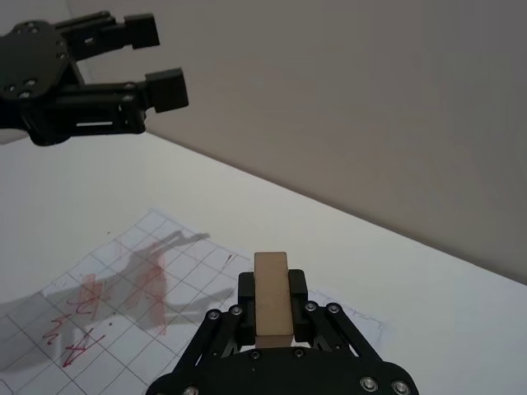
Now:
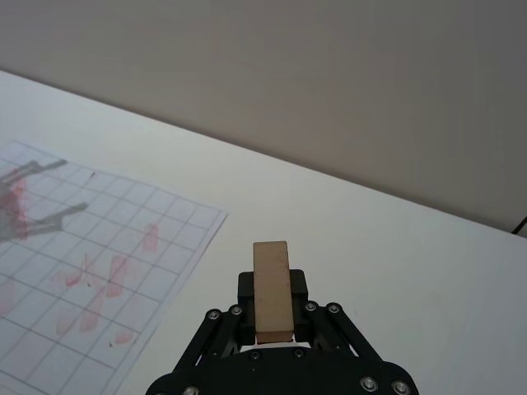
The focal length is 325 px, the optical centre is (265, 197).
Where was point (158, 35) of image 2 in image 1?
[314, 112]
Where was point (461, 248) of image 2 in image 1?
out of view
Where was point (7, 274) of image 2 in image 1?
[144, 379]
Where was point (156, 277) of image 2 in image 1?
out of view
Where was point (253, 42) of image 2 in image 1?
[436, 126]
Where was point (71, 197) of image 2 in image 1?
[208, 283]
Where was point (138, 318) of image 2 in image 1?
out of view
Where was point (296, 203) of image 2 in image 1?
[479, 327]
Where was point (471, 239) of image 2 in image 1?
out of view
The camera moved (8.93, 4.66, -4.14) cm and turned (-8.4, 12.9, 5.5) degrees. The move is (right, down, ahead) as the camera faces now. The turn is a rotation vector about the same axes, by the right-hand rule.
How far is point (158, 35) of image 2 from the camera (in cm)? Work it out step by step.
Match in image 1: (314, 112)
Lens distortion: small
With the camera's turn undone = (314, 112) rotated by (8.4, -12.9, -5.5) degrees = (230, 58)
Parallax in x = 230 - 158 = 72 px
Pixels from centre = 230 - 265 = -35 px
Depth = (focal length * move right - pixels from centre * move ahead) / parallax = (325 * 8.93 - (-35) * (-4.14)) / 72 = (2902.25 - 144.9) / 72 = 2757.35 / 72 = 38.3 cm
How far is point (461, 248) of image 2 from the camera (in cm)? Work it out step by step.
Match in image 1: out of view, so can't triangulate
Depth by eye ~ 34.1 cm
